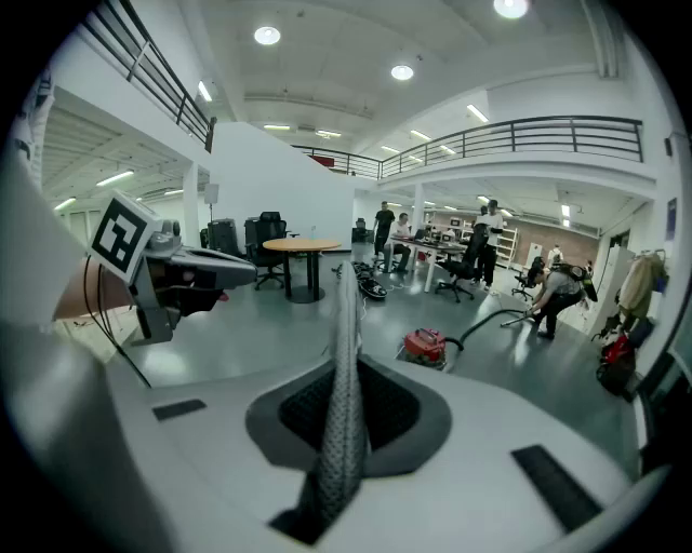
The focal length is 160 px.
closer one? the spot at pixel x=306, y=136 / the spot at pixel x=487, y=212 The spot at pixel x=487, y=212
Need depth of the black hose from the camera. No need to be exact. 1.7 m
